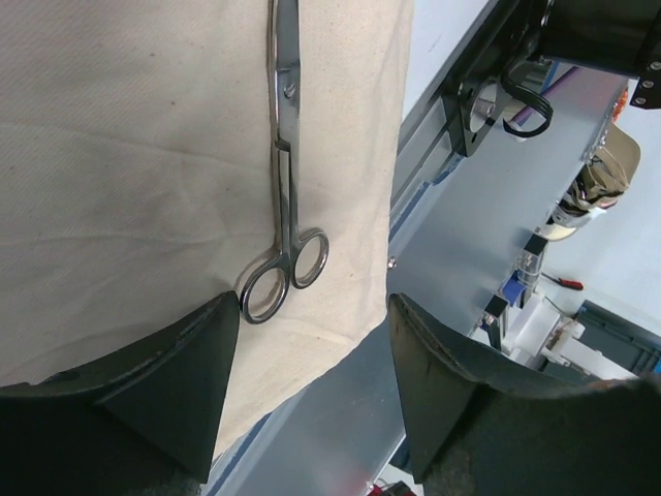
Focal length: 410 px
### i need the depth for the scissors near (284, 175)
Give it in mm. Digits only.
139

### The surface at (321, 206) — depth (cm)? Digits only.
16.3

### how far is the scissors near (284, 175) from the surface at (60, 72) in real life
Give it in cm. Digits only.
7.2

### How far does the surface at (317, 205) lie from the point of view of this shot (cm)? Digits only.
16.1

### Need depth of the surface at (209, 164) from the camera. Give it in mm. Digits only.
114

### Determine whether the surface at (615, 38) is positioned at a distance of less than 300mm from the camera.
Yes.

